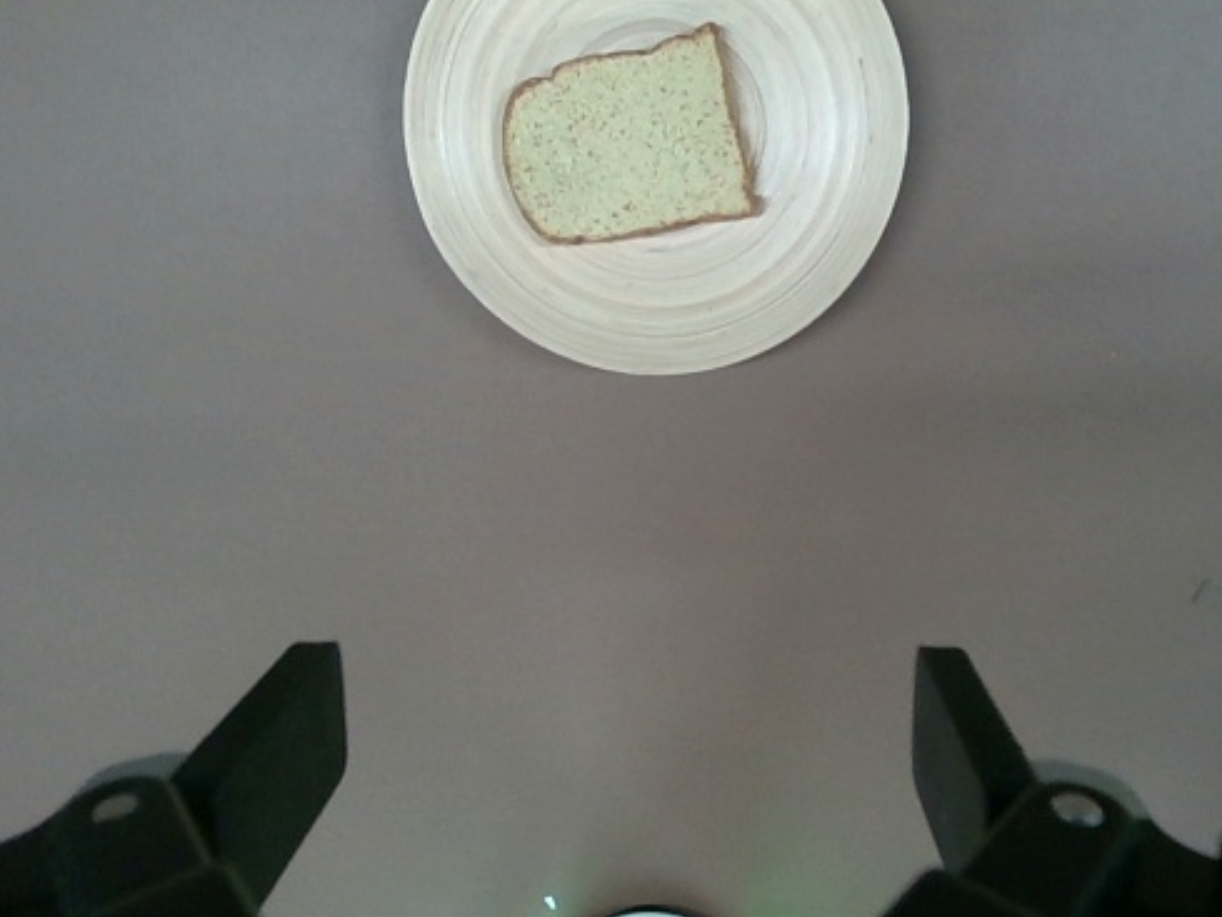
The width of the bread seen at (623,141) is 14.5 centimetres.
